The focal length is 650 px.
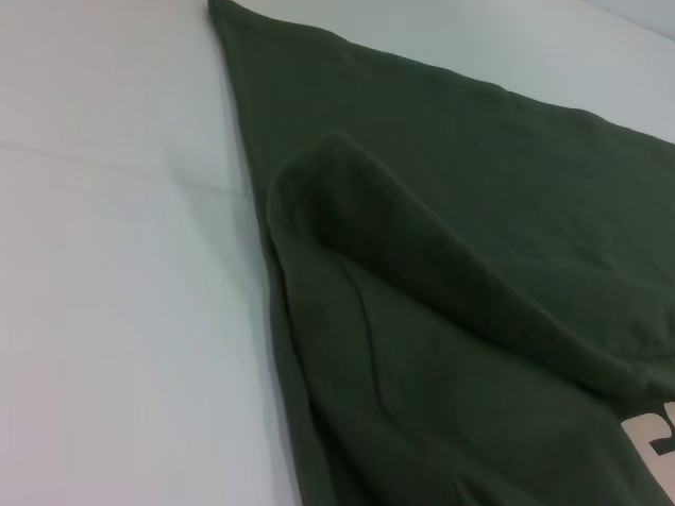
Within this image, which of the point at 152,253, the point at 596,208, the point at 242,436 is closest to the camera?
the point at 242,436

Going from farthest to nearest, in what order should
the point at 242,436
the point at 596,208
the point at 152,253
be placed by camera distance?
1. the point at 596,208
2. the point at 152,253
3. the point at 242,436

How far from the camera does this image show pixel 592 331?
34.3cm

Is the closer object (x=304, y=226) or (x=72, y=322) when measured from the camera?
(x=72, y=322)

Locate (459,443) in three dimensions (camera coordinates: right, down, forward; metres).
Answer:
(0.047, 0.073, 0.250)

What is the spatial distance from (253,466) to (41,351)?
77 mm

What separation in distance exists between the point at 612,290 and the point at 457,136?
0.142 metres

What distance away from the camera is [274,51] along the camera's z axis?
16.23 inches

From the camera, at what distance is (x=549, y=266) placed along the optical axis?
1.210 feet

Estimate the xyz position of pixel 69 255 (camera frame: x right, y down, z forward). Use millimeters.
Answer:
(-98, 1, 238)

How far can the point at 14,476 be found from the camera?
17.8cm

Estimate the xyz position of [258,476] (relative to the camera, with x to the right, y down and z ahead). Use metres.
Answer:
(-0.025, 0.072, 0.208)

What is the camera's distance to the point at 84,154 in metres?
0.279

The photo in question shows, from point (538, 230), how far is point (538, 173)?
0.072 meters

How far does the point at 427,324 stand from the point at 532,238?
13.3 cm

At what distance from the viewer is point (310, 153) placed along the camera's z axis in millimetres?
281

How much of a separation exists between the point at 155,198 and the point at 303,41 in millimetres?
204

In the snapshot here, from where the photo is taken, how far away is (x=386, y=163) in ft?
1.250

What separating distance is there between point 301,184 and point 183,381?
0.104m

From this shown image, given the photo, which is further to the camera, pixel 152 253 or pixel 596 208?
pixel 596 208

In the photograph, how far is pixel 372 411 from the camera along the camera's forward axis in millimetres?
243

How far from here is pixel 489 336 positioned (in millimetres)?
300

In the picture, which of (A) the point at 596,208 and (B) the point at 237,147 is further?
(A) the point at 596,208
